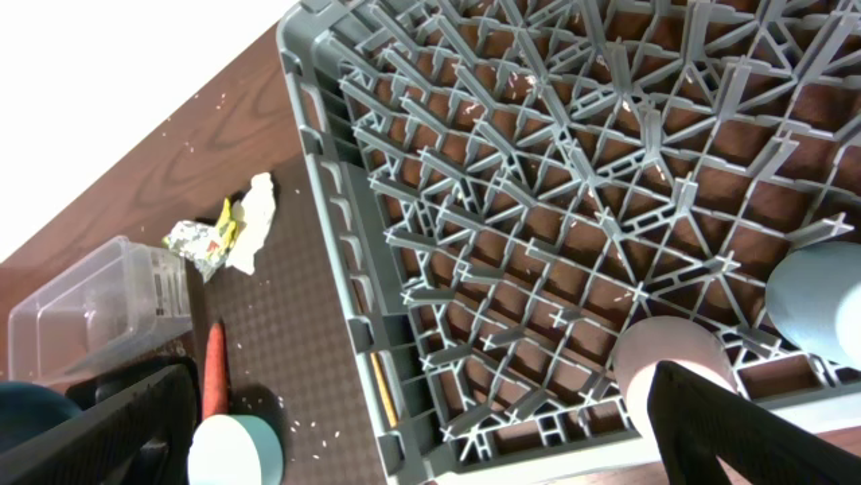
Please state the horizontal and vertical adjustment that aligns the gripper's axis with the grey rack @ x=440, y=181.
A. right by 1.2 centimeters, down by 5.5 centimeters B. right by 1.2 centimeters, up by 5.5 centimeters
A
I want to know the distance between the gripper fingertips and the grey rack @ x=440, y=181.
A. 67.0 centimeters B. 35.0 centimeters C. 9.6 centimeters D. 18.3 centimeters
B
